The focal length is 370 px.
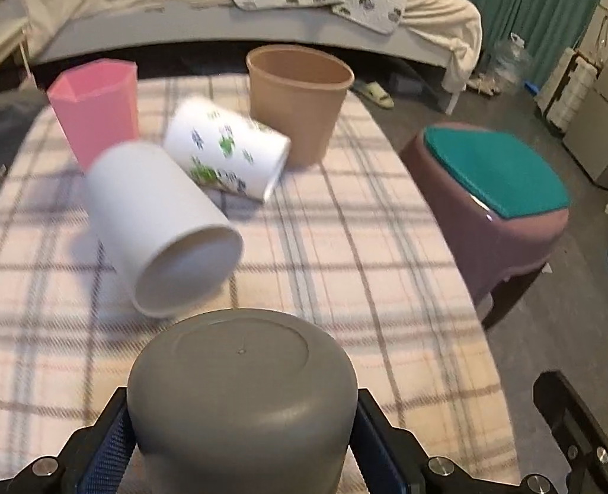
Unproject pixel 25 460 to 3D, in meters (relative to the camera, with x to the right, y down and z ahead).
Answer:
(-0.151, 0.115, 0.131)

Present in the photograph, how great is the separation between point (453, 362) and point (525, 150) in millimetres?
549

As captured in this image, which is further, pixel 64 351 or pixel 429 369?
pixel 429 369

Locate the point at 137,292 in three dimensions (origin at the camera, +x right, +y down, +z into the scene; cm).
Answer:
(-8.6, 2.3, 17.5)

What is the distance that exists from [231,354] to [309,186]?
233 millimetres

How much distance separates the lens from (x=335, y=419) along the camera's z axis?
8.4cm

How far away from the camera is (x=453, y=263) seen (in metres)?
0.287

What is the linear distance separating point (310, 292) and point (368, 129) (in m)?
0.232

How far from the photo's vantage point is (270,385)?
3.32 inches

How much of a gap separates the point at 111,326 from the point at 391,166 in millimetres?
288

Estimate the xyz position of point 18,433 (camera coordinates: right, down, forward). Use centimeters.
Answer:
(-16.0, 10.3, 13.9)

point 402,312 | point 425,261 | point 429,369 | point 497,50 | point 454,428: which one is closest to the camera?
point 454,428

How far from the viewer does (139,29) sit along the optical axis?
1.021 metres

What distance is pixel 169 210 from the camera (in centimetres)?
17.5

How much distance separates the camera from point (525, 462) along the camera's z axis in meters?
0.674

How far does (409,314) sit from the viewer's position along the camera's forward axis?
247 millimetres

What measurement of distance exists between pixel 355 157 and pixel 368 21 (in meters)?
1.161

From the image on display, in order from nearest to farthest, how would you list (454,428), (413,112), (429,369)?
(454,428) < (429,369) < (413,112)

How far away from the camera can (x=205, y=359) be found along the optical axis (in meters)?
0.088

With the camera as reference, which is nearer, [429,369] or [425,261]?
[429,369]

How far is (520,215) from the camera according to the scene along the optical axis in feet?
1.467

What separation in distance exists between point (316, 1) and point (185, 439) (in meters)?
1.391

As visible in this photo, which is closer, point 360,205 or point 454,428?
point 454,428
